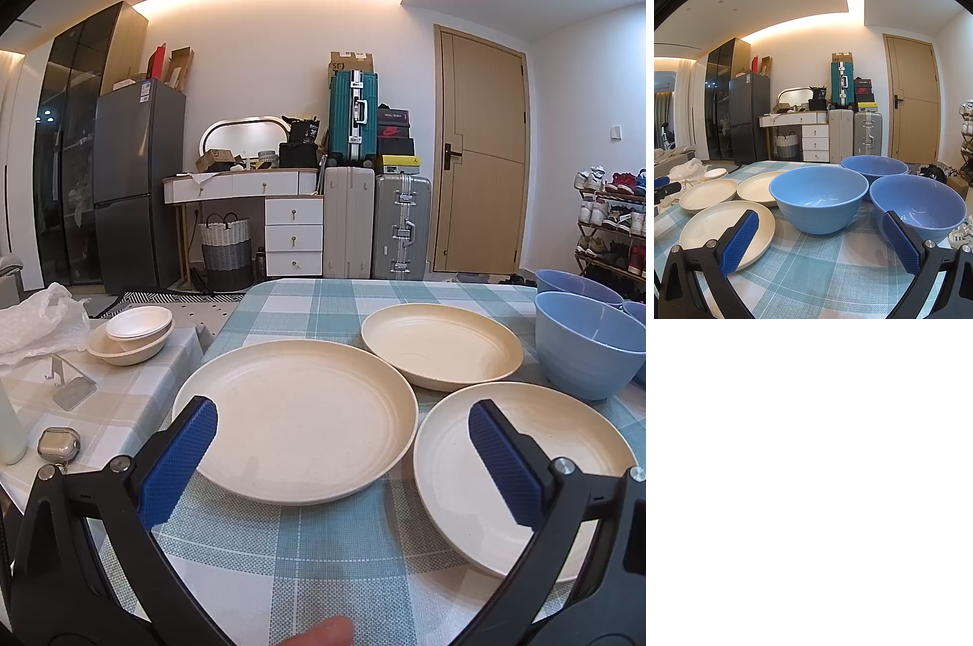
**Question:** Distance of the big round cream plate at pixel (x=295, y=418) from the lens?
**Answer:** 252 millimeters

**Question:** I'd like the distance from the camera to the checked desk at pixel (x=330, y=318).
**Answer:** 448 millimeters

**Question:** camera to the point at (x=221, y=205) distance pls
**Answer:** 1985 millimeters

